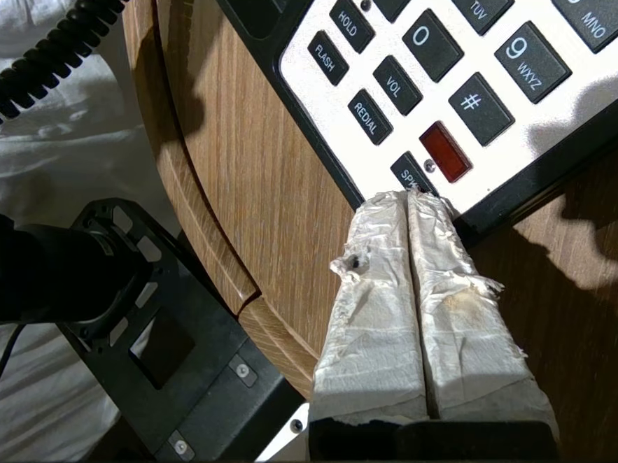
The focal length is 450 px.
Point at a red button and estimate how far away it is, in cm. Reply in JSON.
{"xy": [436, 139], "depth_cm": 13.3}
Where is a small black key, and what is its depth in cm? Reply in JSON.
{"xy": [595, 6], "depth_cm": 10.3}
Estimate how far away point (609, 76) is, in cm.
10.4
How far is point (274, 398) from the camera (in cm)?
35.8
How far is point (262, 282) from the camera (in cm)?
20.7
